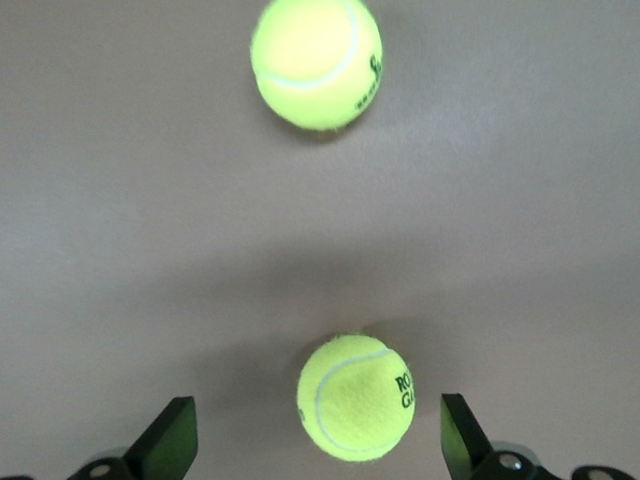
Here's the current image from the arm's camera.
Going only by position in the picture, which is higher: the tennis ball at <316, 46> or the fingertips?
the tennis ball at <316, 46>
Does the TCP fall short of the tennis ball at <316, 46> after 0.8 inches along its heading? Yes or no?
yes
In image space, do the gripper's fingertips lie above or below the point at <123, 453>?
above
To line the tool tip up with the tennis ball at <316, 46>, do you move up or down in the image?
up
